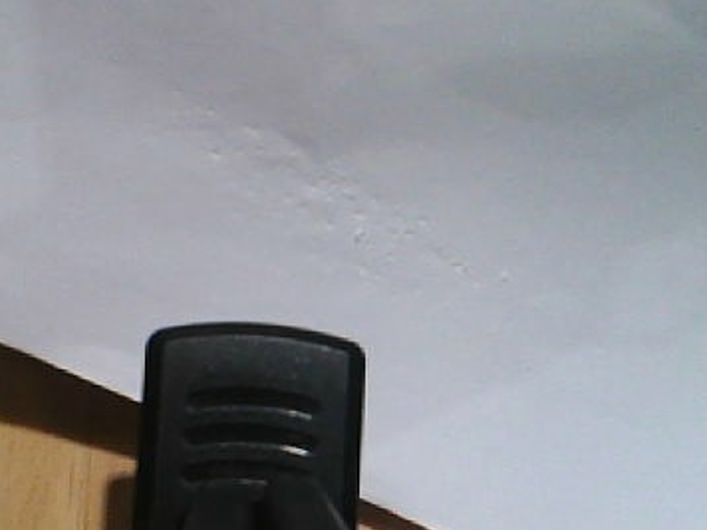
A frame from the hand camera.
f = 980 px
Please report the distance between the lens and the spot at pixel x=477, y=302.
(a) 407 millimetres
(b) 231 millimetres
b
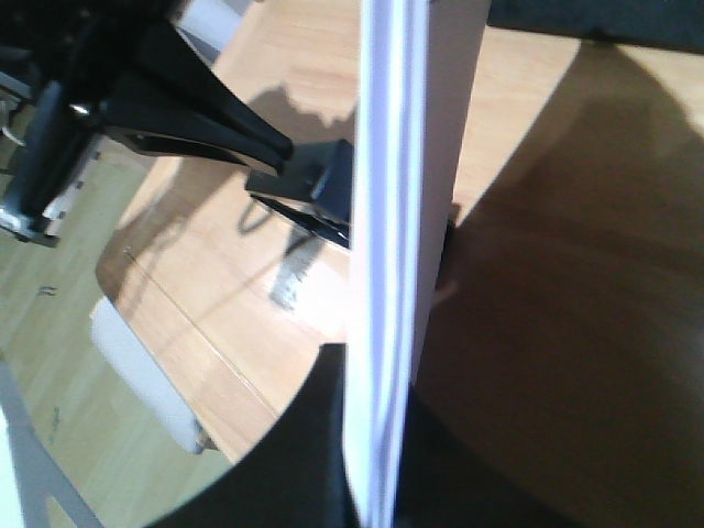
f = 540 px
Please report the distance between the lens and the stapler at x=319, y=195.
(a) 402 millimetres
(b) 227 millimetres
(c) 712 millimetres
(d) 1262 millimetres
b
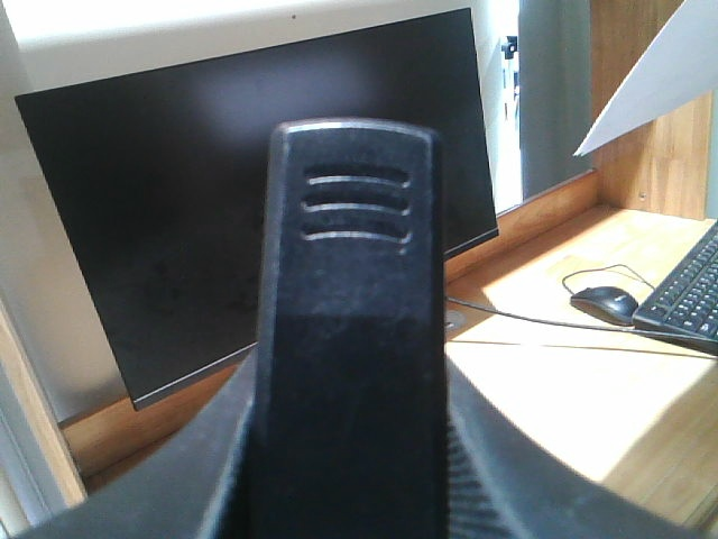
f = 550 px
Please report the distance between the lens and the mouse at x=604, y=304.
(a) 471 millimetres
(b) 800 millimetres
b
